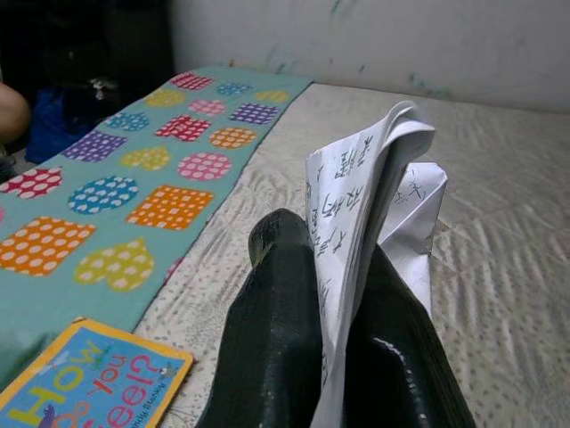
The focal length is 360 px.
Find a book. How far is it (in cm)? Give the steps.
Pixel: (100, 376)
Edge pixels: (21, 373), (186, 373)
Apparent span = 186 - 21 = 165 px
Real span ~ 19.4 cm
Depth = focal length * real span / apparent span = 360 * 19.4 / 165 = 42.3 cm
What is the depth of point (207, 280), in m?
0.577
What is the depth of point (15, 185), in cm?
78.1
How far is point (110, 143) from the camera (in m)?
0.940
